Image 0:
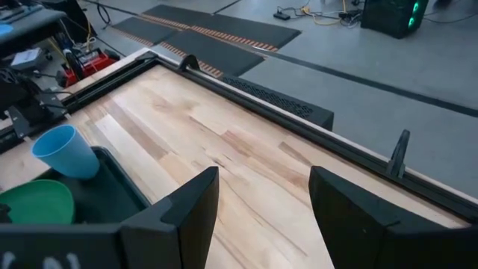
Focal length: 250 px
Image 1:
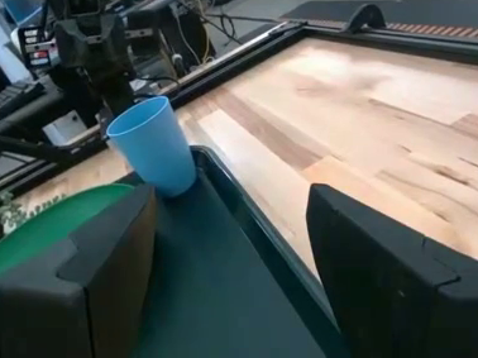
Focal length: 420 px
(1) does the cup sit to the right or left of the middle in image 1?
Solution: left
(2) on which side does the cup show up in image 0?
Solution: left
